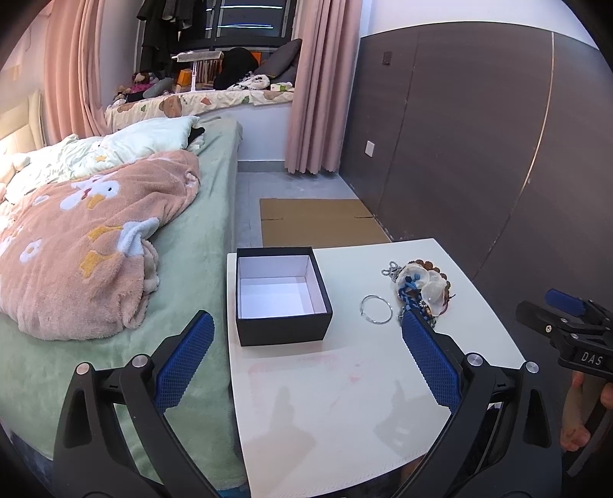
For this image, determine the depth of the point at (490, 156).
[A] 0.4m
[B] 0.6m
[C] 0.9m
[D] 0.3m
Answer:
[B] 0.6m
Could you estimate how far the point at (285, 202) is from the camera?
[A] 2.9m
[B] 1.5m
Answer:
[B] 1.5m
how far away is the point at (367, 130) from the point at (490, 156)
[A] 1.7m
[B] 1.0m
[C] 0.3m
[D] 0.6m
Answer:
[B] 1.0m
